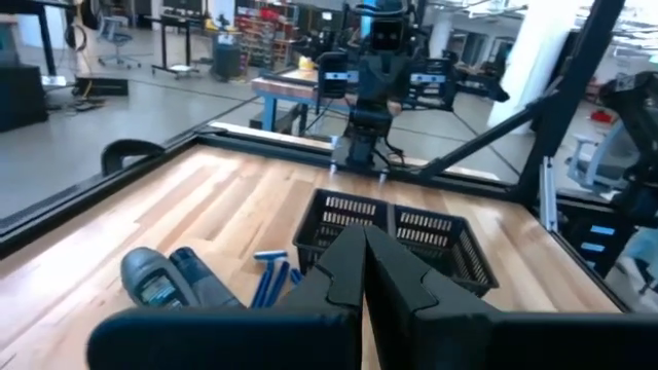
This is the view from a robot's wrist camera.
Horizontally, the black basket @ [435, 234] is offset from the gripper to the right.
Along the gripper's pointing direction, the black basket @ [435, 234] lies ahead of the fingertips by 34.1 cm.
